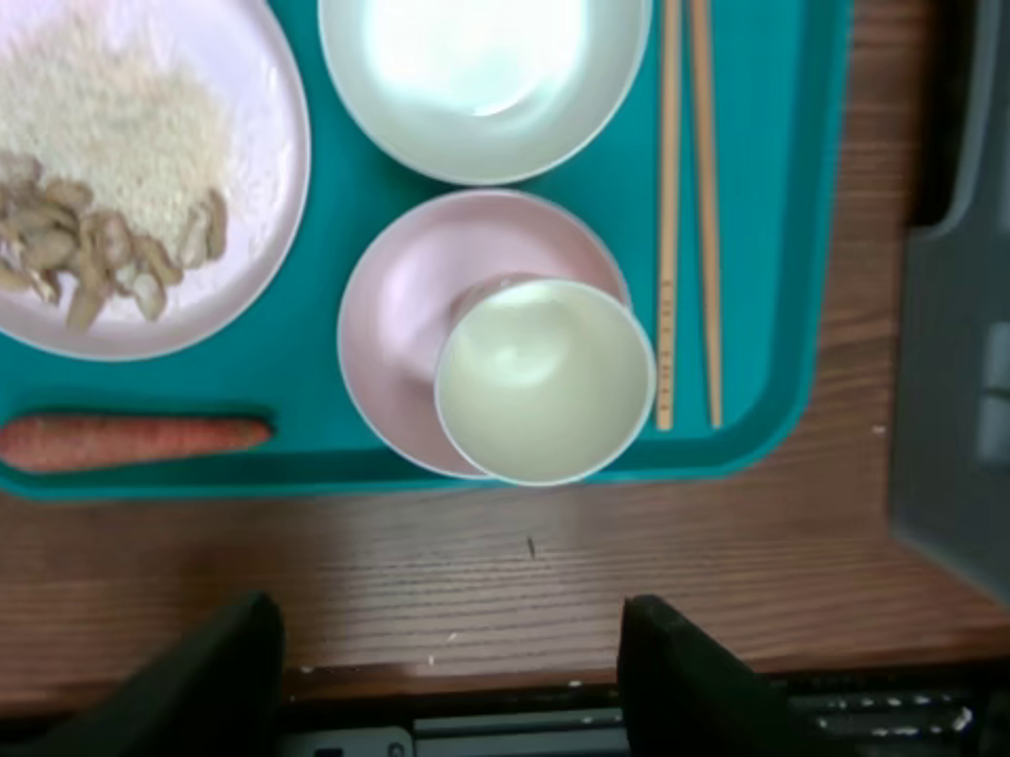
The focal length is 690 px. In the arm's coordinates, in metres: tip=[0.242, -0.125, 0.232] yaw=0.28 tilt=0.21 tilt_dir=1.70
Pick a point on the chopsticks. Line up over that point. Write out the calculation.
Chopsticks: at (668, 211)
Going straight down, the gripper lands at: (435, 342)
Offset right in the picture ~ 0.105 m
Offset up in the picture ~ 0.055 m
Picture right, in the arm's axes = (cos(yaw), sin(yaw)) = (cos(0.28), sin(0.28)) = (0.961, 0.276)
Picture up, in the arm's axes = (-sin(yaw), cos(yaw)) = (-0.276, 0.961)
Move = offset right * picture right + offset up * picture up = 0.105 * (0.961, 0.276) + 0.055 * (-0.276, 0.961) = (0.086, 0.082) m
Target = tip + move = (0.242, -0.125) + (0.086, 0.082) = (0.328, -0.043) m
Length of the move = sqrt(0.086**2 + 0.082**2) = 0.119 m
Lined up already (within 0.02 m)? 0.119 >= 0.02, so no
